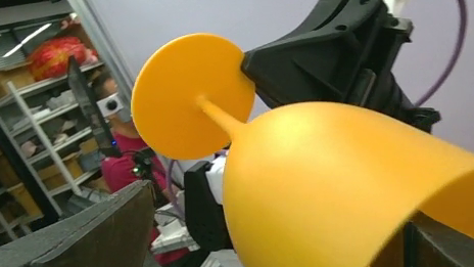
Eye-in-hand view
In this image, the yellow bowl at (335,196) sits on the gripper's right.
